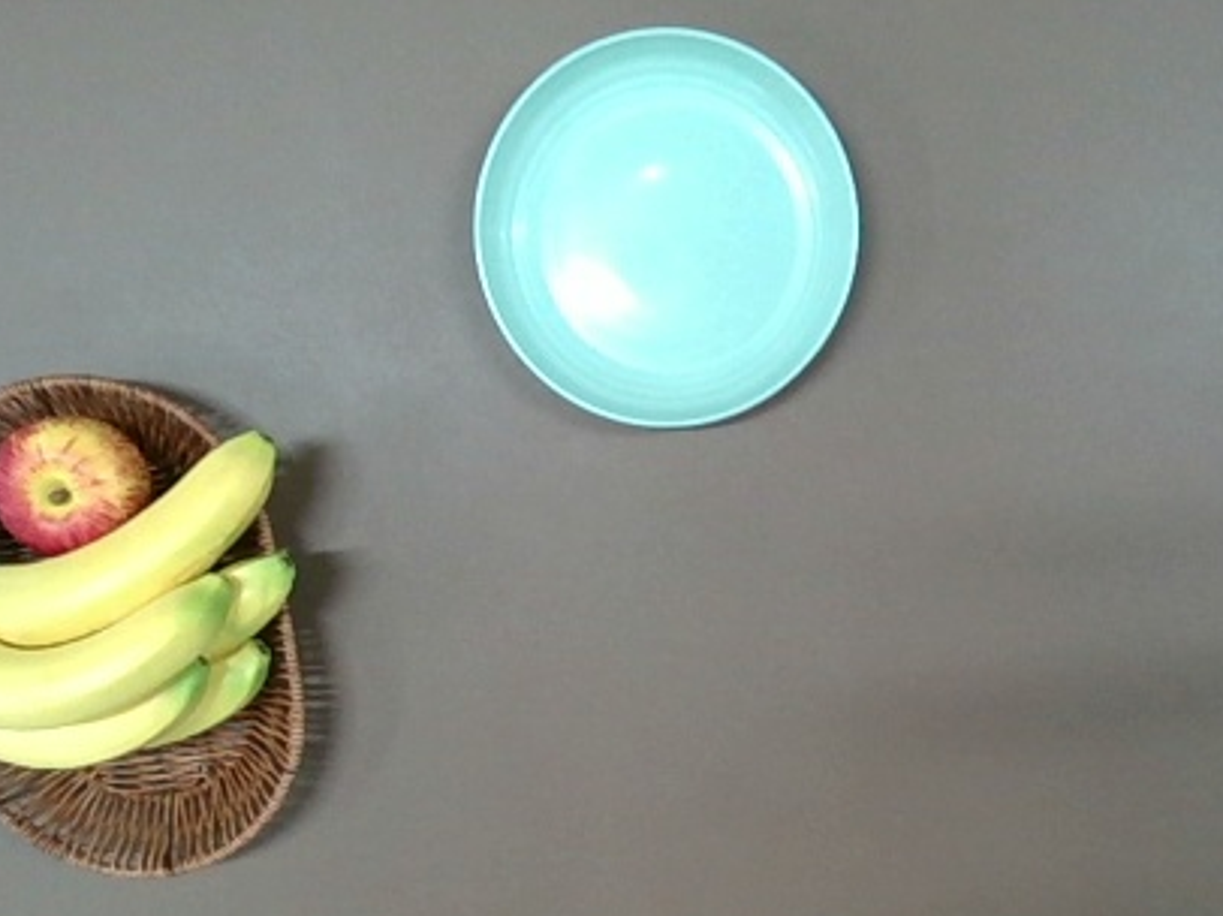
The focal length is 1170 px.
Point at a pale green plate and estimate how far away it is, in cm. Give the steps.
Location: (667, 230)
Edges: (667, 28), (667, 429)
Span in pixels = 429 - 28 = 401 px
Physical span ≈ 20.1 cm
Distance = focal length × physical span / span in pixels = 1170 × 20.1 / 401 = 58.6 cm
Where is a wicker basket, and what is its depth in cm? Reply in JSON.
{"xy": [137, 803], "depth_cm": 67.9}
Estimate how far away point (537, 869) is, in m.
0.69
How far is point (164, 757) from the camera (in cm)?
67.5
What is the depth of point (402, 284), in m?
0.63
